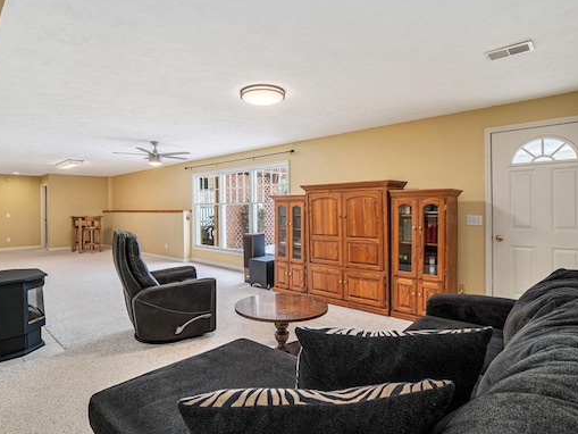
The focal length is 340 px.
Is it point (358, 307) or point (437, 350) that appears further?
point (358, 307)

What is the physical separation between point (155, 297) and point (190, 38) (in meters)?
2.21

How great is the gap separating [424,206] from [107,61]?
11.4 feet

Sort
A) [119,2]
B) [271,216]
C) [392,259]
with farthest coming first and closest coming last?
[271,216], [392,259], [119,2]

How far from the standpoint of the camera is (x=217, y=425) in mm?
685

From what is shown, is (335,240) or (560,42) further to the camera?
(335,240)

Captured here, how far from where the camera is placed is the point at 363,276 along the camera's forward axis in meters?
4.42

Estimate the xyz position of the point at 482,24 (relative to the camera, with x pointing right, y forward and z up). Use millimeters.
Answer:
(1209, 2195, 1212)

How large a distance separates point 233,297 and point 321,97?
3.08 meters

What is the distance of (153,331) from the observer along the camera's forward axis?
319cm

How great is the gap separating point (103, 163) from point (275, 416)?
342 inches

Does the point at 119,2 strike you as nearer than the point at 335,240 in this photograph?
Yes

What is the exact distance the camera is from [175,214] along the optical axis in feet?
27.5

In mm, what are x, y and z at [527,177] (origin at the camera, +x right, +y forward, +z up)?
(2560, 3806, 424)

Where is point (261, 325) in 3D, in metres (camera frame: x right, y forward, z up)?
(-0.31, 3.84, -1.21)

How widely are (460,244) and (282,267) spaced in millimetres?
2468

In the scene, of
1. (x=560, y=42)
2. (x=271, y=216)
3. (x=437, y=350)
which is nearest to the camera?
(x=437, y=350)

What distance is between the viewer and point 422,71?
290 cm

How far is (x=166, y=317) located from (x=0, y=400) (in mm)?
1274

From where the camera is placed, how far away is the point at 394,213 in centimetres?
424

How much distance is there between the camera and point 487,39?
7.86 ft

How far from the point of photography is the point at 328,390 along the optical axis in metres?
1.06

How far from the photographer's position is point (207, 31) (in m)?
2.16
